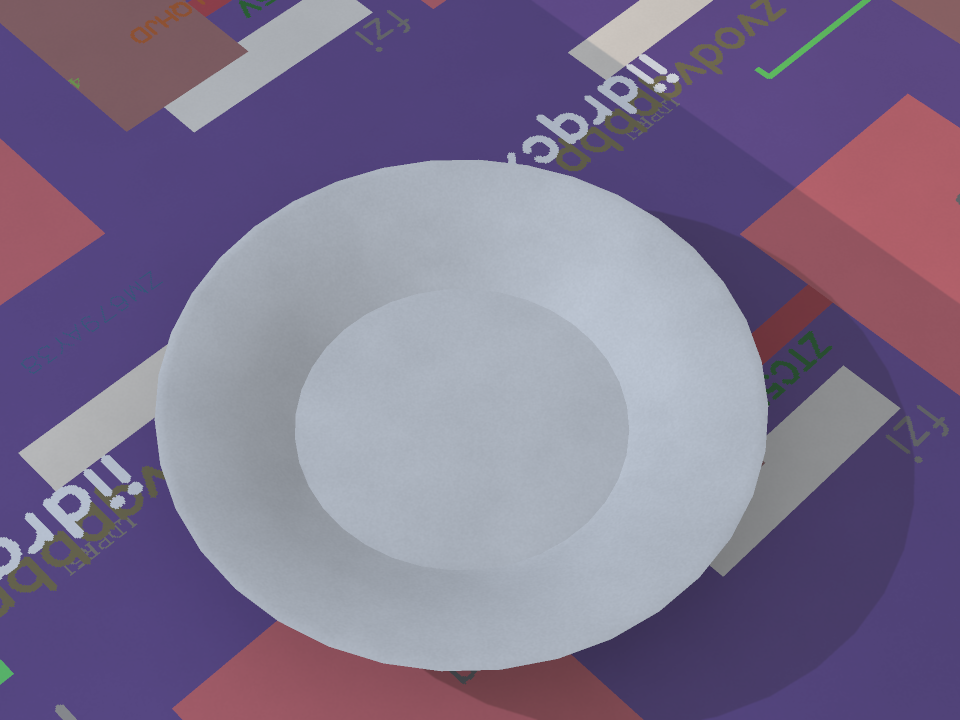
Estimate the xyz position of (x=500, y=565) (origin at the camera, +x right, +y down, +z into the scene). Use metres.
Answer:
(0.005, 0.051, 0.444)

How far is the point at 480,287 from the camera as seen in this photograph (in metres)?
0.493

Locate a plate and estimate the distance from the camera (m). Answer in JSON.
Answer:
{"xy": [461, 415], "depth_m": 0.470}

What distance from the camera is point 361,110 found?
0.537 metres

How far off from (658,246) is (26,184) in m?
0.185

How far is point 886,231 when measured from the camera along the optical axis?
51.2cm

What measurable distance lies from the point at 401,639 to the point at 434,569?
0.029 meters

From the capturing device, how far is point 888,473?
18.31 inches

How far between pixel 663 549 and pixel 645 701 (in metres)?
0.037

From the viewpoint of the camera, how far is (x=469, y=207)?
497 millimetres

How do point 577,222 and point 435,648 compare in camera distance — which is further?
point 577,222

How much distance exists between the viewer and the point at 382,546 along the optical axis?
0.447 m

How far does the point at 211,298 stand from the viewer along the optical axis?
1.554 ft

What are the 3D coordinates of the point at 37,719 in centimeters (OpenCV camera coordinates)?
(-10.5, 8.6, 42.4)

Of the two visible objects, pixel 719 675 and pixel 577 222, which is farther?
pixel 577 222

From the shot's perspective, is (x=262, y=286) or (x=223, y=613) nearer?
(x=223, y=613)

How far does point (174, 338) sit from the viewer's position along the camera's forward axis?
46.5cm
